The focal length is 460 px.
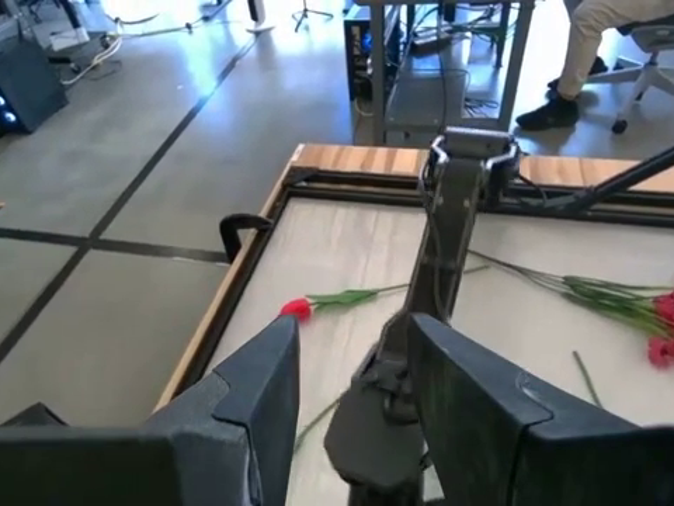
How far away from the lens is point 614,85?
2902 millimetres

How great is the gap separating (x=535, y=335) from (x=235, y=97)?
10.273 feet

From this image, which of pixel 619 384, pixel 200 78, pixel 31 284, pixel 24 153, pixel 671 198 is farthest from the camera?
pixel 200 78

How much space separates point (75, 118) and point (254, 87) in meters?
1.394

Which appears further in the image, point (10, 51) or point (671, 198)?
point (10, 51)

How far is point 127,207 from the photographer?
245.7 centimetres

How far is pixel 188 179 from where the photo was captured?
8.577 feet

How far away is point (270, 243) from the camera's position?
0.836 m

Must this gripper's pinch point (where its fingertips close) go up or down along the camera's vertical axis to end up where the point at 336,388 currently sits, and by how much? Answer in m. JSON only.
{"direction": "down", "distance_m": 0.163}

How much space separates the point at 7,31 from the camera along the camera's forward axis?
3191mm

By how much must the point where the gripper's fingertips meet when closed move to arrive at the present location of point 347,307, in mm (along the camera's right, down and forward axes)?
(12, 64, 602)

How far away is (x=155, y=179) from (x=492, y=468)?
112.06 inches

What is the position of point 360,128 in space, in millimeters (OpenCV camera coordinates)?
(139, -764, 2822)

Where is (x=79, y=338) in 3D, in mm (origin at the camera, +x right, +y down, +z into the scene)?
(-1067, 352, 1812)

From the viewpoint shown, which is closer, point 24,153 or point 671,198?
point 671,198

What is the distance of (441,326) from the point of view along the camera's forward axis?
0.099 m

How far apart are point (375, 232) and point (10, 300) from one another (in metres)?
1.982

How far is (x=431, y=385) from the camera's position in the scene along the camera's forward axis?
0.089 meters

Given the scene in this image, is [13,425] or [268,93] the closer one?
[13,425]

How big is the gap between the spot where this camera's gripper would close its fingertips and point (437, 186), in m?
0.357

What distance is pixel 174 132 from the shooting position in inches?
119.17

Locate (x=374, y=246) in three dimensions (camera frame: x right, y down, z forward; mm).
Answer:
(64, -11, 803)

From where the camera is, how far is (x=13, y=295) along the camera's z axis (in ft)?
6.634

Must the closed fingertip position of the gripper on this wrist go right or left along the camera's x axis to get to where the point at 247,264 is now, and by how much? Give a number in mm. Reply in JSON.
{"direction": "left", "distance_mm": 161}

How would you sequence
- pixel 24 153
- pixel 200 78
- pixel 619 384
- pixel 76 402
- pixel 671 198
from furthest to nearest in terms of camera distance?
1. pixel 200 78
2. pixel 24 153
3. pixel 76 402
4. pixel 671 198
5. pixel 619 384

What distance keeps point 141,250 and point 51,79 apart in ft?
7.147

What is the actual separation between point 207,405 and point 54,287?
2.375 meters
